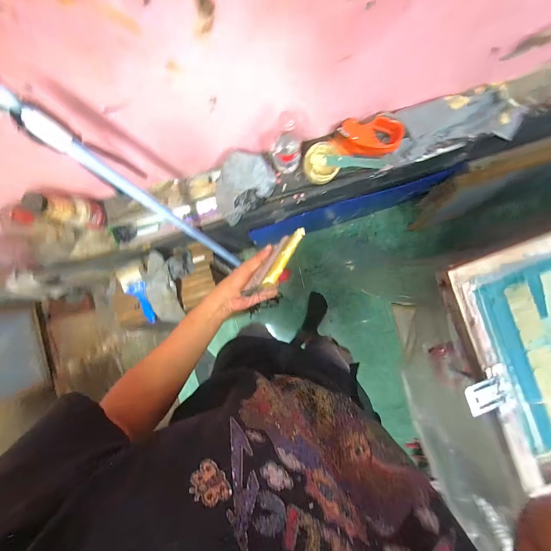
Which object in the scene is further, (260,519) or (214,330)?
(214,330)

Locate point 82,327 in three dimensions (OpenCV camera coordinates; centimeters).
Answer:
(-128.2, 34.8, 176.5)

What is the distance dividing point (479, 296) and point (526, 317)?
126 mm

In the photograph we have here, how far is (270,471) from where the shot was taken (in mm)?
225

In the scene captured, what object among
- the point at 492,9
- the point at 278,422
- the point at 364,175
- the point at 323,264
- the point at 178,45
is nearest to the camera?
the point at 278,422

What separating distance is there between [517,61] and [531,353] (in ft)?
2.195

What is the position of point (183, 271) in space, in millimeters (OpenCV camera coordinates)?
(-314, -13, 908)

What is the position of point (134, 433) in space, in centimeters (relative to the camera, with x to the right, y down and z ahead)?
(-18.4, 20.7, 34.9)

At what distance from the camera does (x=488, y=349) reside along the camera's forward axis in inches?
19.30

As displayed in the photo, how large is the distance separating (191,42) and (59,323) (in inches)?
78.61

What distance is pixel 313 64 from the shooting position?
458 millimetres

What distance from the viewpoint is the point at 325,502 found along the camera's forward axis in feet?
0.732

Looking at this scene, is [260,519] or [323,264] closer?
[260,519]

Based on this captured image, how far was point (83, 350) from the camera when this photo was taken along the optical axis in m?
1.753

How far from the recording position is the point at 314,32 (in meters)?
0.408

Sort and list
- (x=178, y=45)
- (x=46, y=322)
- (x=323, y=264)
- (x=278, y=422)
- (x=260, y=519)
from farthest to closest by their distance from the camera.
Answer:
(x=46, y=322), (x=323, y=264), (x=178, y=45), (x=278, y=422), (x=260, y=519)

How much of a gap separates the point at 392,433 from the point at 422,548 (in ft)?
4.348

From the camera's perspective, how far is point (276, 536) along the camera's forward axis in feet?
0.600

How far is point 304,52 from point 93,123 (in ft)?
1.242

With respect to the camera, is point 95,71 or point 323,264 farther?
point 323,264

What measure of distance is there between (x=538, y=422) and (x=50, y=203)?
3.683 ft

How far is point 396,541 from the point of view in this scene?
0.744 ft

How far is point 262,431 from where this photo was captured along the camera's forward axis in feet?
0.855
